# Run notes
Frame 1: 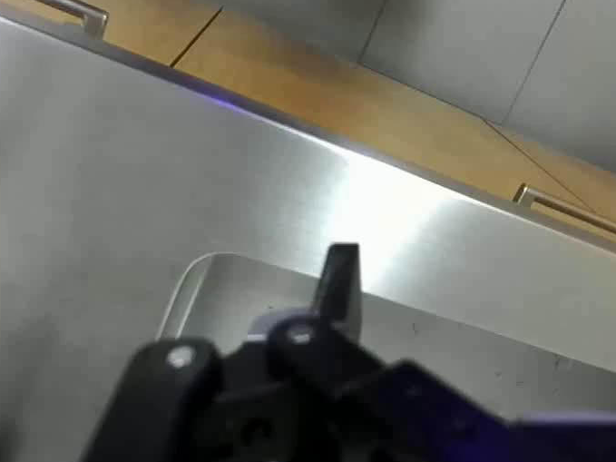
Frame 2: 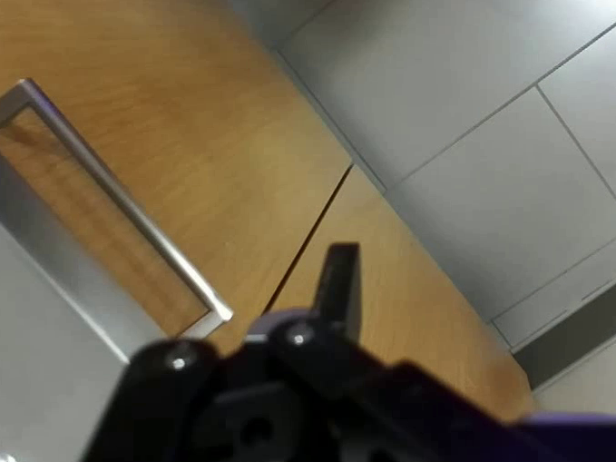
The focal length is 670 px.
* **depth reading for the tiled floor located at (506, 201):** 114 cm
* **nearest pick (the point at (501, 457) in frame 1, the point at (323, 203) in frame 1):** the point at (501, 457) in frame 1
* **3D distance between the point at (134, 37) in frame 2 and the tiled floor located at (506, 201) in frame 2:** 73 cm
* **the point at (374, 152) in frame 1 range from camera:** 37 cm
